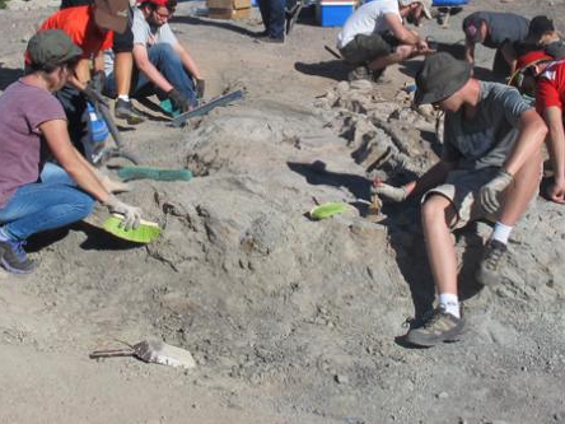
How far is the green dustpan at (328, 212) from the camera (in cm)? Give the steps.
Edge pixels: (307, 215), (350, 206)
Real size ≈ 22.6 cm
Apparent size = √((350 − 307)² + (215 − 206)²) = 44 px
Focal length ≈ 1020 px
Distance from the camera = focal length × real size / apparent size = 1020 × 22.6 / 44 = 523.9 cm
